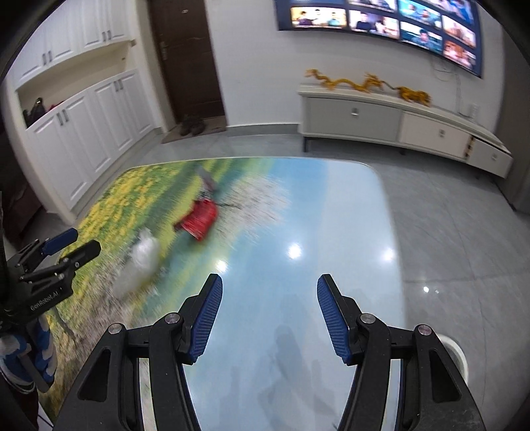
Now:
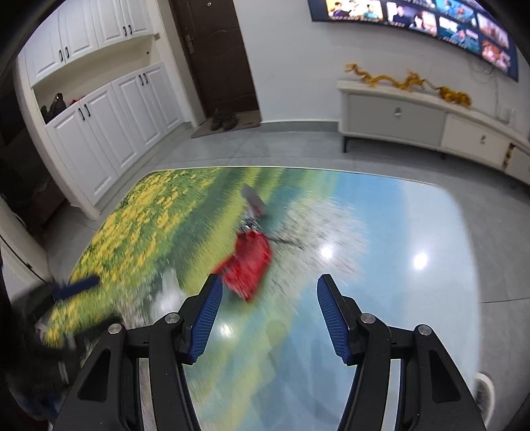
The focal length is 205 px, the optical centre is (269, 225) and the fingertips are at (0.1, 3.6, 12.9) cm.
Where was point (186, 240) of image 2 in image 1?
[158, 212]
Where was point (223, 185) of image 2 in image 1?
[187, 173]
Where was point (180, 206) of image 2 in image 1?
[153, 190]
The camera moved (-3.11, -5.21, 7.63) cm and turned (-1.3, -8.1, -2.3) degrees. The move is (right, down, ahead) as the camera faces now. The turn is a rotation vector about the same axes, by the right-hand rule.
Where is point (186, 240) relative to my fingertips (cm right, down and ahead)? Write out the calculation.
Same point in image 1: (158, 212)
Lens distortion: too large to triangulate
Depth ~ 23.3 cm
Right of the camera ~ -10.0 cm
Down from the camera ~ 1.8 cm
From the fingertips = (right, down, depth) - fingertips = (-10.0, 1.8, 23.3) - (0.1, 3.6, 12.9) = (-10.1, -1.8, 10.4) cm
Between the fingers? no
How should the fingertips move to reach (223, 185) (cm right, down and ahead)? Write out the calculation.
Same point in image 1: (187, 173)
Lens distortion: too large to triangulate
Depth ~ 29.0 cm
Right of the camera ~ -6.7 cm
Down from the camera ~ -5.9 cm
From the fingertips = (right, down, depth) - fingertips = (-6.7, -5.9, 29.0) - (0.1, 3.6, 12.9) = (-6.8, -9.5, 16.1) cm
Between the fingers? no
